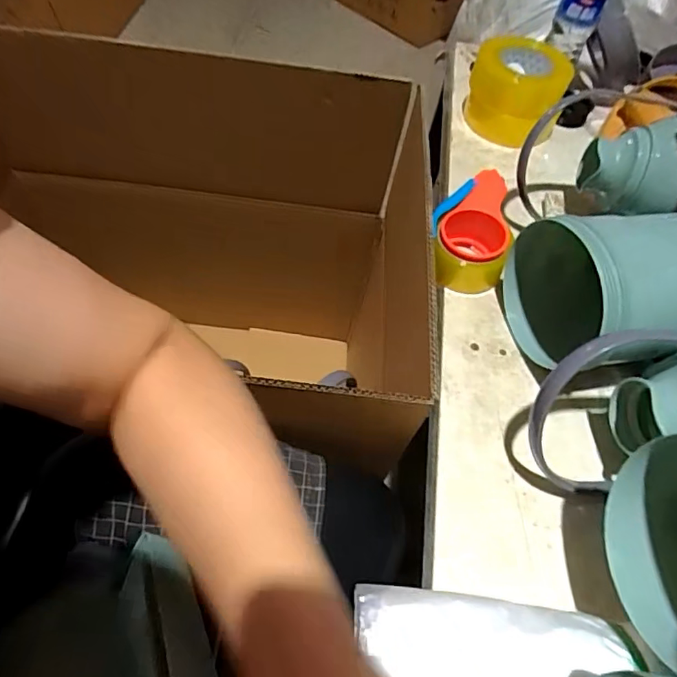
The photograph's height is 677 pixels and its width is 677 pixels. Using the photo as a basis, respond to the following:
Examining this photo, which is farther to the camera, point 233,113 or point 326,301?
point 326,301

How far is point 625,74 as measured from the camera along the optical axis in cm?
88.9

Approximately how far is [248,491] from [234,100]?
76.3 centimetres

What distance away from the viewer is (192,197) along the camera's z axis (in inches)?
38.86

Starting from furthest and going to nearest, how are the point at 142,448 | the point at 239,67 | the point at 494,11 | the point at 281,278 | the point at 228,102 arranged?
the point at 281,278 → the point at 494,11 → the point at 228,102 → the point at 239,67 → the point at 142,448

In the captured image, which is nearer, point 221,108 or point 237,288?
point 221,108

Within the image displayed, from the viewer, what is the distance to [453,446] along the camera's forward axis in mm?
517

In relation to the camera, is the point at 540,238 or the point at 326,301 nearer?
the point at 540,238

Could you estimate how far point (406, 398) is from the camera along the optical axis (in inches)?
17.92

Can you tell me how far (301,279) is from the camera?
1.148m

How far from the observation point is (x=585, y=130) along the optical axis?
88.8cm

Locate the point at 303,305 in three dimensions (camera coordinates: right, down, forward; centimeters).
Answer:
(-8.5, -7.9, 120.9)

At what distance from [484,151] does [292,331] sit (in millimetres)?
636

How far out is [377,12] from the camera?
90.42 inches

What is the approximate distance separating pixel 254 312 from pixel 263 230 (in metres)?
0.254

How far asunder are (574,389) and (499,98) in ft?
1.545

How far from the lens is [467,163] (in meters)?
0.792

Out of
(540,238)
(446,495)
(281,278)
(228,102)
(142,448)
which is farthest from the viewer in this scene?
(281,278)

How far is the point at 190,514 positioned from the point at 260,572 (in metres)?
0.062

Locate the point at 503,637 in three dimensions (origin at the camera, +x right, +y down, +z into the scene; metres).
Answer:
(0.118, 0.214, 0.376)

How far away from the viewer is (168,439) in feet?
0.894

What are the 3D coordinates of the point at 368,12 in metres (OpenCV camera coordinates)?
(0.129, -1.445, 2.277)

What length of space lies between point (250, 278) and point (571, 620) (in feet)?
3.071
